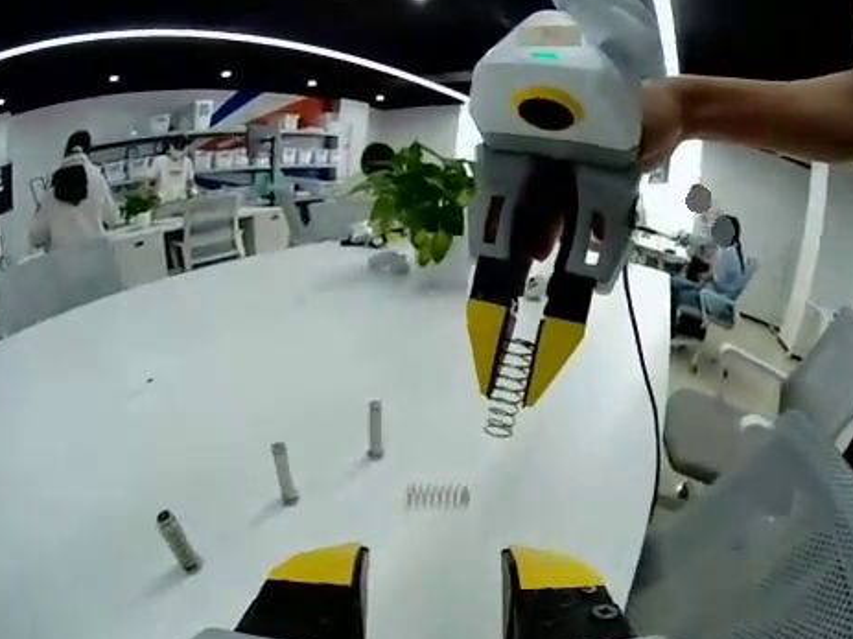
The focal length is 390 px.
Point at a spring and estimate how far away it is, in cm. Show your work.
Pixel: (424, 496)
Edges: (406, 497), (468, 497)
Size in the image = 468 − 406 = 62 px
Physical size ≈ 5.4 cm
Distance = focal length × physical size / size in the image = 390 × 5.4 / 62 = 34.0 cm
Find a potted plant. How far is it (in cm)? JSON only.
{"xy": [420, 188], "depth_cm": 75.2}
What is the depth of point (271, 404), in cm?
42.2
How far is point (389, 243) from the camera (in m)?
1.32
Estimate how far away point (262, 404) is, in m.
0.42
